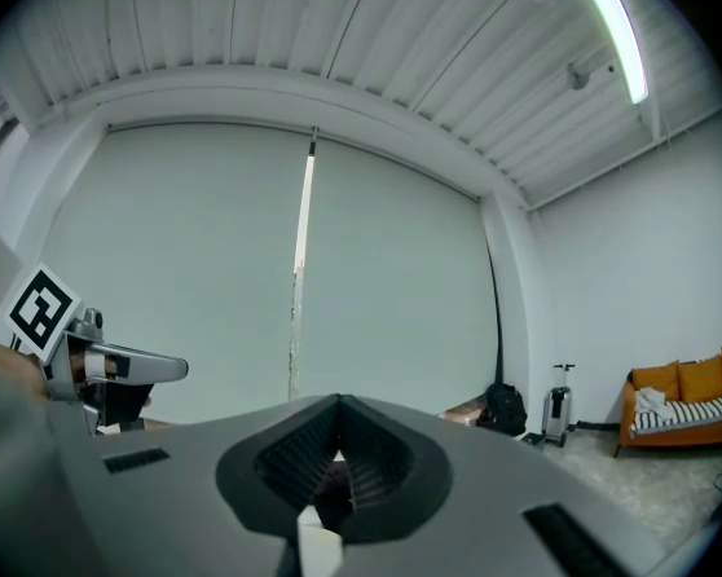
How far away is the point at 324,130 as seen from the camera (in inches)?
47.67

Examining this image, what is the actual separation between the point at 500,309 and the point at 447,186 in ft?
4.07

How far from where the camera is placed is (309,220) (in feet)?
3.25

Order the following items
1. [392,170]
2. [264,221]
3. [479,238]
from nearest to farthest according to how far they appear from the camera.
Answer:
[264,221]
[392,170]
[479,238]

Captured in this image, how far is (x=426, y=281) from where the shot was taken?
124.8 centimetres

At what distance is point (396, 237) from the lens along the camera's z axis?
1.23 m

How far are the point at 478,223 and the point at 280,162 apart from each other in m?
1.84

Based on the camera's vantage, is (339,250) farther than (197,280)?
Yes

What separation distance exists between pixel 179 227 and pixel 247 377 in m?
0.79

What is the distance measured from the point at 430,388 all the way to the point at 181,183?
186.2 centimetres

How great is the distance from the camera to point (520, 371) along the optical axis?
132.4cm

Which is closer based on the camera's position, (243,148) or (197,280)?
(197,280)

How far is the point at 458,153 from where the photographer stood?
4.802ft

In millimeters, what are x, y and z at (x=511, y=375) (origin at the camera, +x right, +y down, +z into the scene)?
(1322, 732, 1378)

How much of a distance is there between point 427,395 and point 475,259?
1.21 metres

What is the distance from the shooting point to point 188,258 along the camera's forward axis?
0.70m

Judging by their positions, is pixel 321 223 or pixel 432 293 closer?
pixel 321 223

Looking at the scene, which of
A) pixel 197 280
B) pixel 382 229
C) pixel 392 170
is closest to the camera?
pixel 197 280

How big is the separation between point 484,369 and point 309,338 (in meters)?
1.41

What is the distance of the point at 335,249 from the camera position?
1.01 m

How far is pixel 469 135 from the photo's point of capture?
1.47 meters

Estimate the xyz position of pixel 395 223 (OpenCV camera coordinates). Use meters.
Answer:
(0.228, -0.430, 1.252)

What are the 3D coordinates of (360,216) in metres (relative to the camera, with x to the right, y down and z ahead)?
(0.000, -0.431, 1.137)
